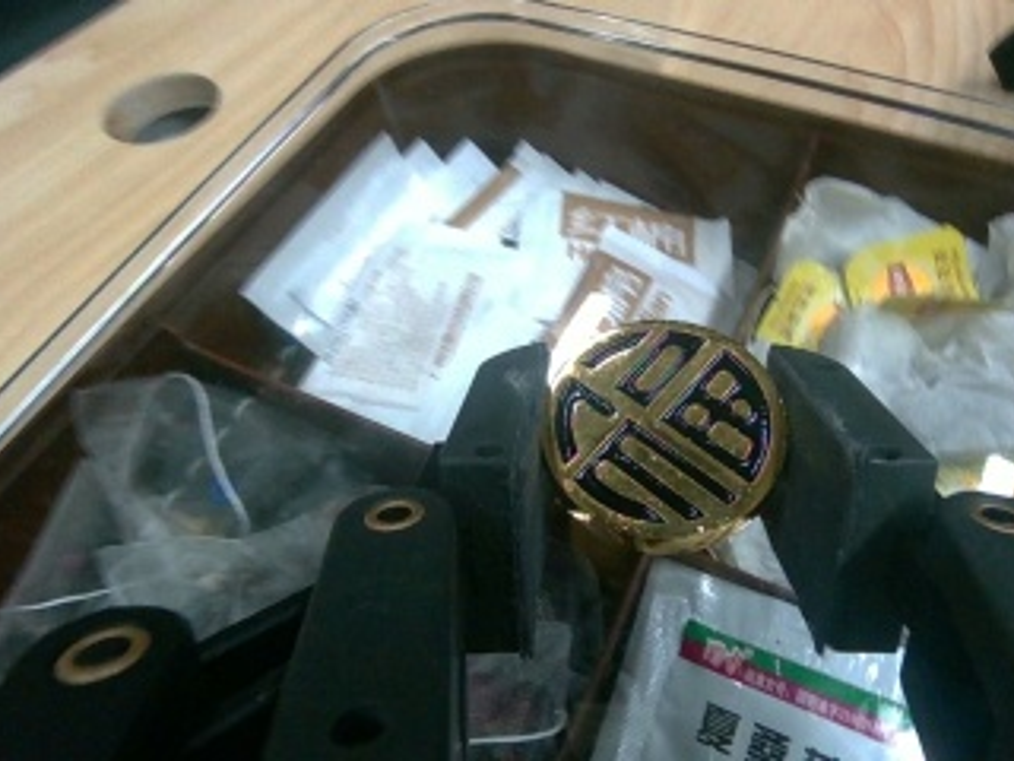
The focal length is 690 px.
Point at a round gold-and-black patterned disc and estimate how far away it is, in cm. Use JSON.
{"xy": [663, 413], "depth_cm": 9.4}
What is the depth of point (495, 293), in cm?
19.3
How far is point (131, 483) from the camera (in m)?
0.146
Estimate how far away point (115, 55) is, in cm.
32.6
